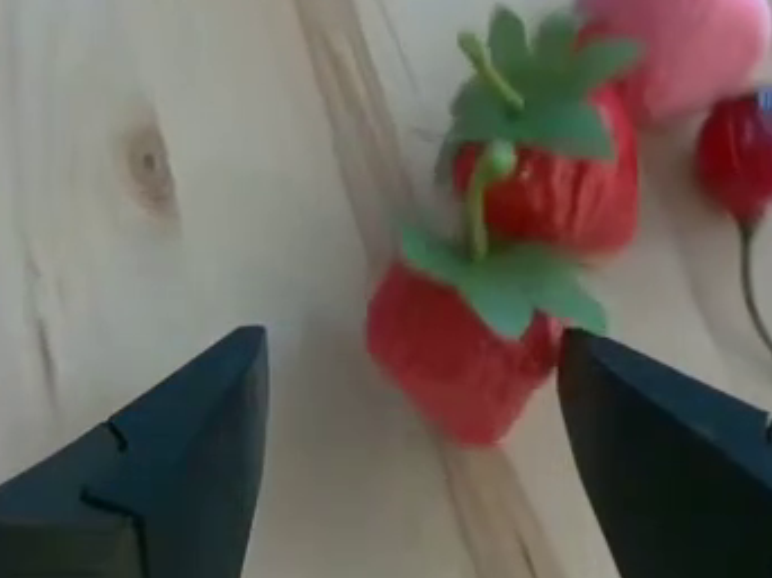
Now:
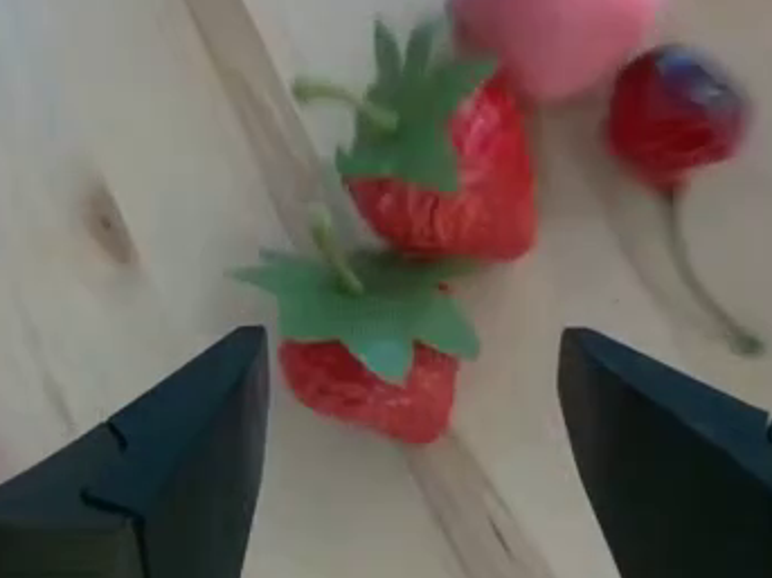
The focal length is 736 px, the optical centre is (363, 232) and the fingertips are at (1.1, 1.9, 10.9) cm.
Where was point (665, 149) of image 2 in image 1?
[755, 179]
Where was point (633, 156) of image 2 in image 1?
[717, 186]
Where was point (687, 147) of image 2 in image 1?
out of view
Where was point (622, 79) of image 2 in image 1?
[716, 112]
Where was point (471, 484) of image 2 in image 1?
[507, 501]
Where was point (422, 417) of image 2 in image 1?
[479, 420]
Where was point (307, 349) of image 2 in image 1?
[409, 305]
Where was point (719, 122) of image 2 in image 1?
out of view
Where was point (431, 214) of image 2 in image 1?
[574, 185]
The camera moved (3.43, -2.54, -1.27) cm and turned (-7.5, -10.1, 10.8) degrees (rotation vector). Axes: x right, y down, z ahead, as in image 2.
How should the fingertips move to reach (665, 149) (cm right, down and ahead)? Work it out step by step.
In image 1: (755, 179)
Lens distortion: small
With the camera's turn undone = (755, 179) rotated by (7.5, 10.1, -10.8) degrees = (924, -29)
Disparity in x = 924 − 665 = 259 px
Pixels from centre = 924 − 363 = 561 px
Depth = (focal length × move right − pixels from centre × move ahead) / disparity = (736 × 3.43 − 561 × (-1.27)) / 259 = (2524.48 − (-712.47)) / 259 = 3236.95 / 259 = 12.5 cm
Right of the camera = (x − centre x) × depth / focal length = (665 − 363) × 12.5 / 736 = 5.1 cm
Down from the camera = (y − centre y) × depth / focal length = (149 − 232) × 12.5 / 736 = -1.4 cm
Offset = (right, down, depth) − fingertips = (5.1, -1.4, 12.5) − (1.1, 1.9, 10.9) = (4.0, -3.3, 1.6) cm
Between the fingers? no
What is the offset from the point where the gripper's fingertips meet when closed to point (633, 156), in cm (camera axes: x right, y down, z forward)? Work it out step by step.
In image 1: (717, 186)
Lens distortion: small
With the camera's turn undone = (717, 186) rotated by (7.5, 10.1, -10.8) degrees = (877, -11)
Disparity in x = 877 − 633 = 244 px
Pixels from centre = 877 − 363 = 514 px
Depth = (focal length × move right − pixels from centre × move ahead) / disparity = (736 × 3.43 − 514 × (-1.27)) / 244 = (2524.48 − (-652.78)) / 244 = 3177.26 / 244 = 13.0 cm
Right of the camera = (x − centre x) × depth / focal length = (633 − 363) × 13.0 / 736 = 4.8 cm
Down from the camera = (y − centre y) × depth / focal length = (156 − 232) × 13.0 / 736 = -1.3 cm
Offset = (right, down, depth) − fingertips = (4.8, -1.3, 13.0) − (1.1, 1.9, 10.9) = (3.7, -3.2, 2.1) cm
Between the fingers? no
